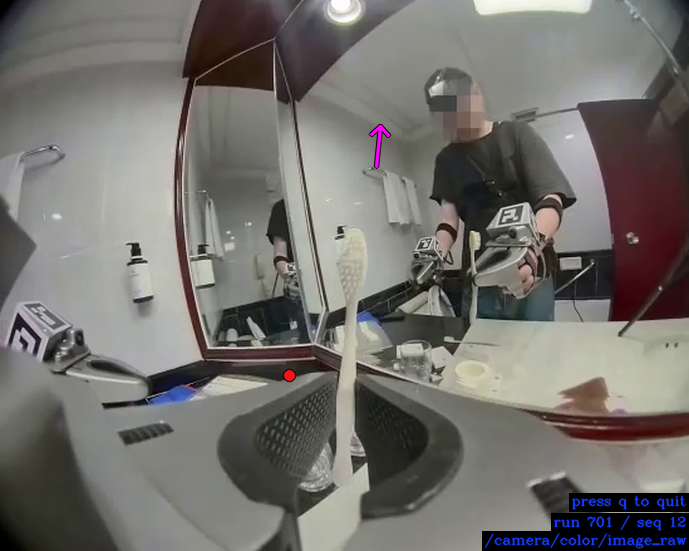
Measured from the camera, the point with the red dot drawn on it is 0.470 m away.
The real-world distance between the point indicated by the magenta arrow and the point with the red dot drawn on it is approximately 1.712 m.
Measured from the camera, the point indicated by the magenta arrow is 1.255 m away.
